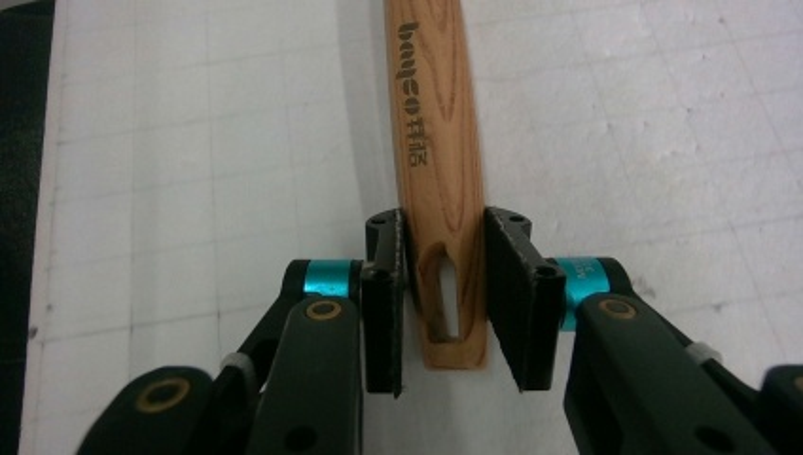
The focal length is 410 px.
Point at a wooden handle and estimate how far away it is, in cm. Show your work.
Position in the image: (438, 173)
Opposite edges: (398, 187), (481, 179)
Size in pixels = sqrt((481 - 398)**2 + (187 - 179)**2) = 83 px
True size ~ 1.9 cm
Distance = focal length * true size / size in pixels = 410 * 1.9 / 83 = 9.4 cm
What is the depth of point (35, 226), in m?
0.119
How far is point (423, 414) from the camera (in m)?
0.103
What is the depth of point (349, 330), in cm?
5.9
